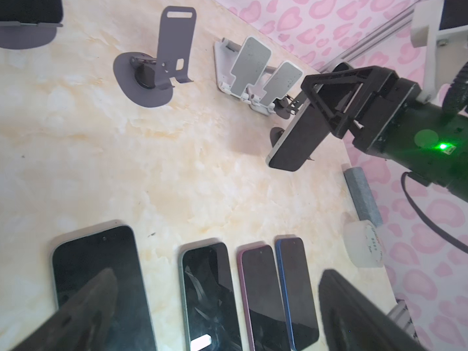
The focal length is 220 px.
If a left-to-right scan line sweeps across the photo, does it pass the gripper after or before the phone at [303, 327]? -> before
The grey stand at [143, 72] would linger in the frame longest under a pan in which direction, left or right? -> left
